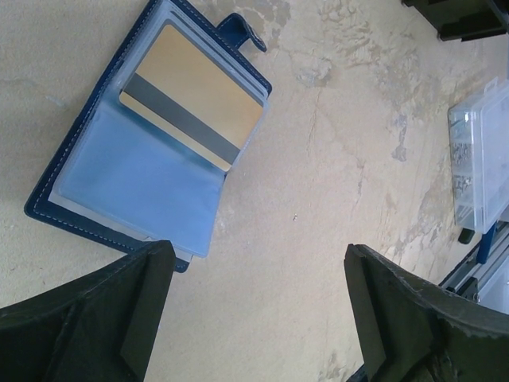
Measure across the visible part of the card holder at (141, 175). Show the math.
Actual size ~ 9.8 cm
Edge pixels: (89, 97), (237, 157)
Size in the image = sqrt((237 - 89)**2 + (157 - 97)**2) = 160 px
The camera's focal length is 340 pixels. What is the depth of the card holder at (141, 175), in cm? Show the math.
Distance = focal length * actual size / size in the image = 340 * 9.8 / 160 = 20.8 cm
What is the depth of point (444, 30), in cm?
41.5
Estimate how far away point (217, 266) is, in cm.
26.9
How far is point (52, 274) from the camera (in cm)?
19.6
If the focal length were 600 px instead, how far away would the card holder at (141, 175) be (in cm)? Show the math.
Distance = focal length * actual size / size in the image = 600 * 9.8 / 160 = 36.8 cm
